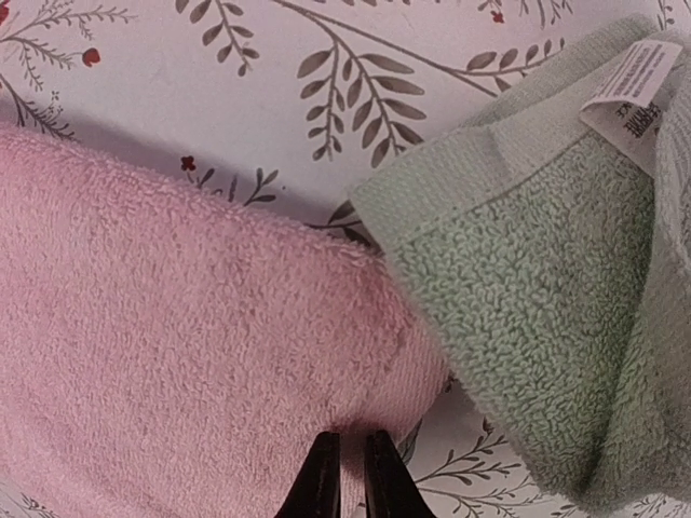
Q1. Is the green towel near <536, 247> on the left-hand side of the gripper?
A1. nope

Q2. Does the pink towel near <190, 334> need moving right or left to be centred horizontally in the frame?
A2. right

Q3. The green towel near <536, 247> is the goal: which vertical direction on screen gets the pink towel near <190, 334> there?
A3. up

